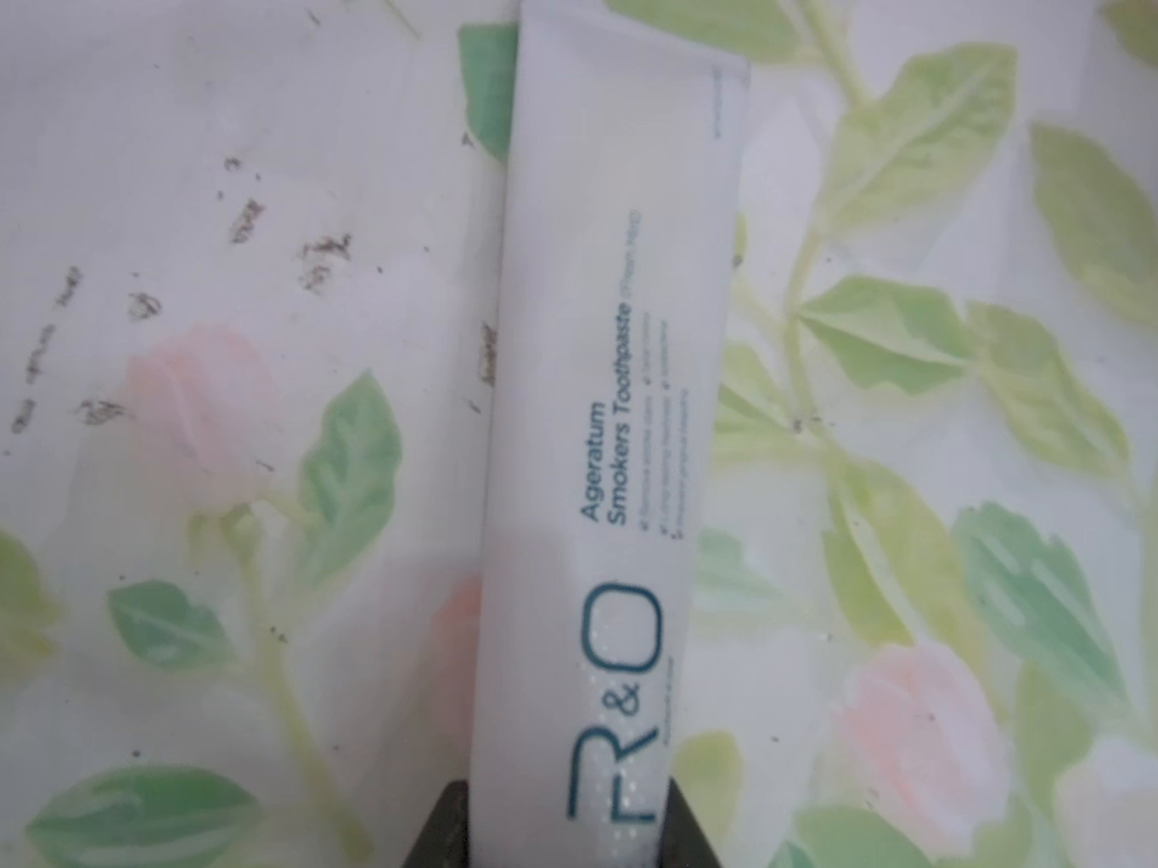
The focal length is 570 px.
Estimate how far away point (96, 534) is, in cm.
10.3
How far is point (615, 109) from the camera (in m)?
0.108
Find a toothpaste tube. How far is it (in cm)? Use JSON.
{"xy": [604, 396], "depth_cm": 9.8}
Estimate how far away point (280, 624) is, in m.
0.103
